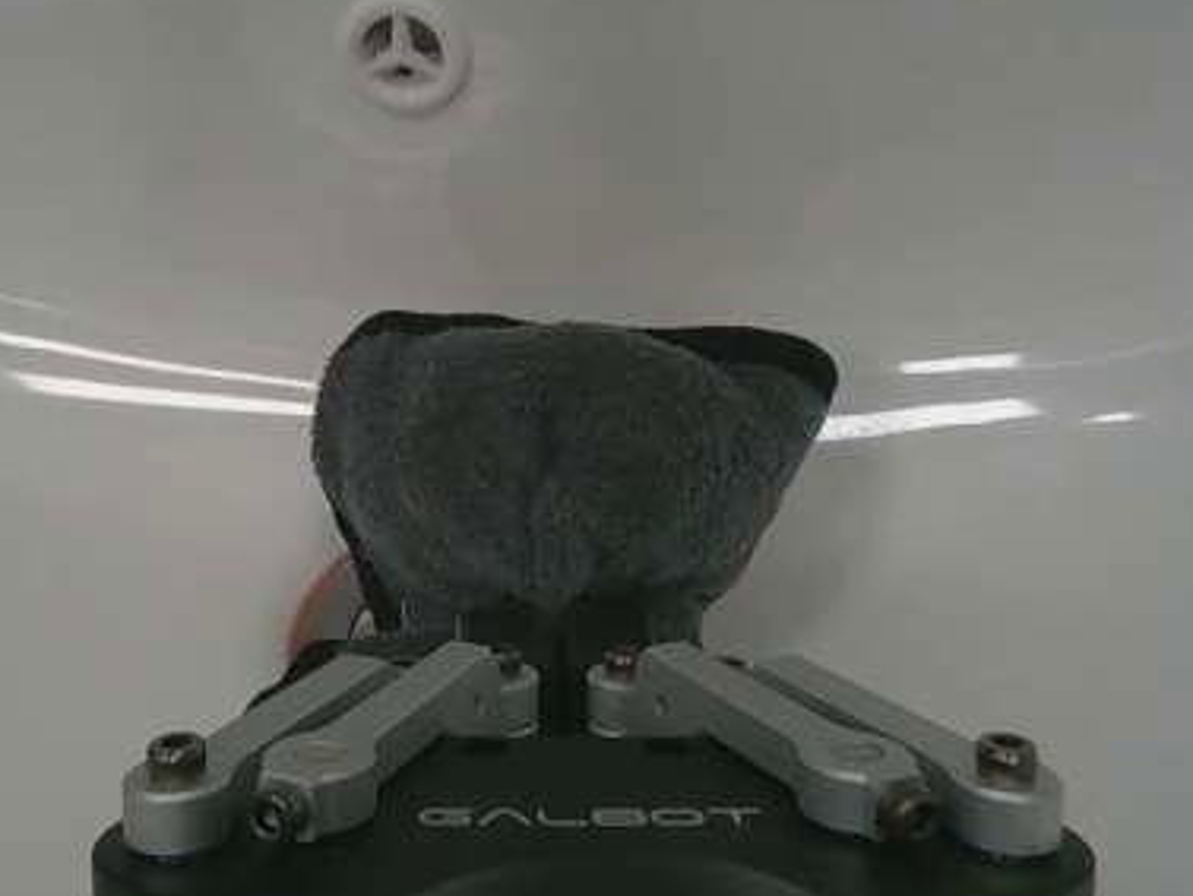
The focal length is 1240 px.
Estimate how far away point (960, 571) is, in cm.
25.9
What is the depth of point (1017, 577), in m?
0.255
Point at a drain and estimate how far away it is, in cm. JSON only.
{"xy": [406, 52], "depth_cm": 26.5}
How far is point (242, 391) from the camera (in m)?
0.314
